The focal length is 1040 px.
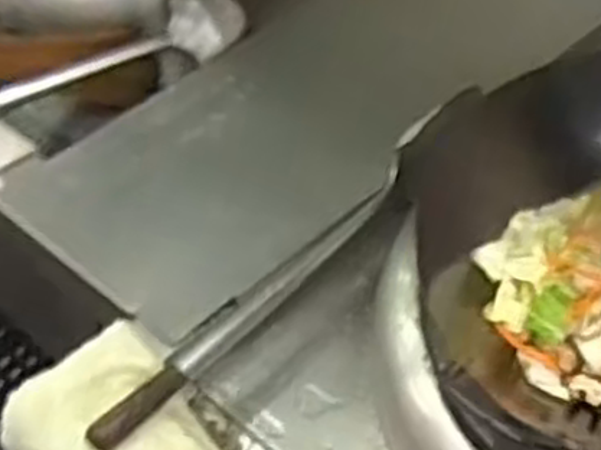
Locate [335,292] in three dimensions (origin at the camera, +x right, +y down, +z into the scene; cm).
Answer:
(3.3, 6.5, 100.9)

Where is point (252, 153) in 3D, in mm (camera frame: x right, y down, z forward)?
(-66, -102, 1535)

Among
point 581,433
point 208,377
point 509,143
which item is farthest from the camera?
point 208,377

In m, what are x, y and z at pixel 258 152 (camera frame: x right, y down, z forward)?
(-0.058, -0.104, 1.535)

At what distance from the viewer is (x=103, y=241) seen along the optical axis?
1.053 meters

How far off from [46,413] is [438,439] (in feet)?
1.080

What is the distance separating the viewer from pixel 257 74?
150.2 centimetres

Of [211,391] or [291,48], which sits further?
[291,48]

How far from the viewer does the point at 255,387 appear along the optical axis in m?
0.963

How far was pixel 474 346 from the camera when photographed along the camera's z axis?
32.27 inches

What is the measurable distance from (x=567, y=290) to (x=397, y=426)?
7.45 inches

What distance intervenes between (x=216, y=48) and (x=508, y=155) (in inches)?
17.68

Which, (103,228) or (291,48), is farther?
(291,48)

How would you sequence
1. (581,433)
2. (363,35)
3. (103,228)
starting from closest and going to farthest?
1. (581,433)
2. (103,228)
3. (363,35)

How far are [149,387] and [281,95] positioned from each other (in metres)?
0.719

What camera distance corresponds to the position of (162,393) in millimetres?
882

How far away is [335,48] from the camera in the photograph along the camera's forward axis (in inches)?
58.50

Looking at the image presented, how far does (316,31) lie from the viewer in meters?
1.486

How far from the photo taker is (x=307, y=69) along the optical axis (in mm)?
1503

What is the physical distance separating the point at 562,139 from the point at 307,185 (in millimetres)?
674

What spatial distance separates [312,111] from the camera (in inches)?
59.59

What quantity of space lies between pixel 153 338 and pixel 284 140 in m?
0.646
